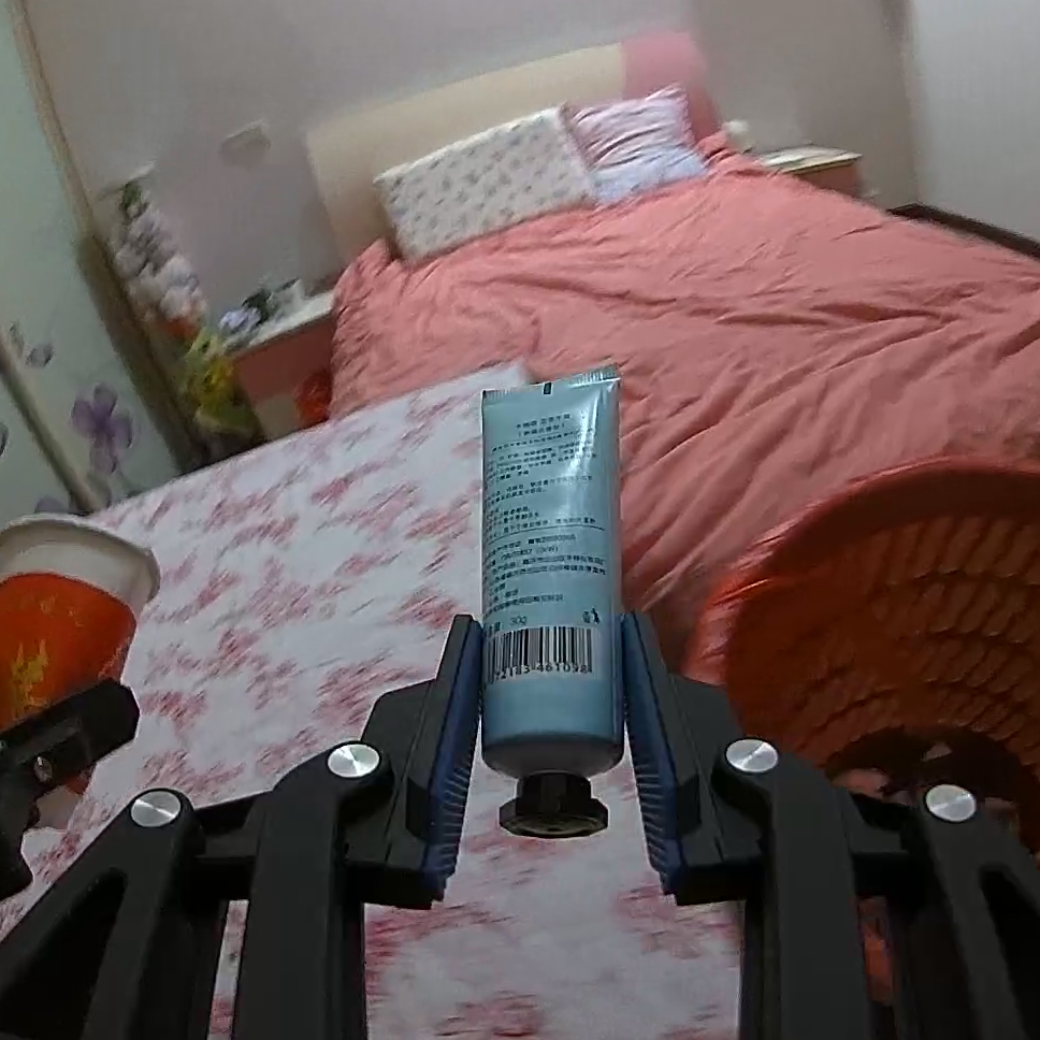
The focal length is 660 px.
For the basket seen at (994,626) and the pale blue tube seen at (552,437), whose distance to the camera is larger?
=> the basket
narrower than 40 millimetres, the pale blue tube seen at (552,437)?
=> yes
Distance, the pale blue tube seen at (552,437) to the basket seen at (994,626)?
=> 0.344 metres
